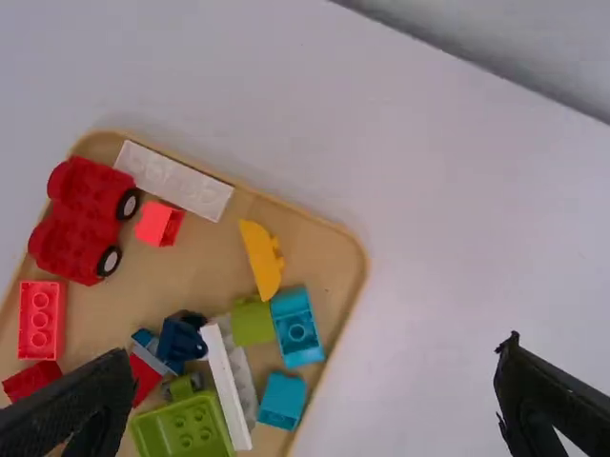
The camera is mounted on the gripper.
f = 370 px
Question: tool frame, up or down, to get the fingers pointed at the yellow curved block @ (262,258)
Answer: down

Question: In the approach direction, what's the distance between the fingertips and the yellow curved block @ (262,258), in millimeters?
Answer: 177 millimeters

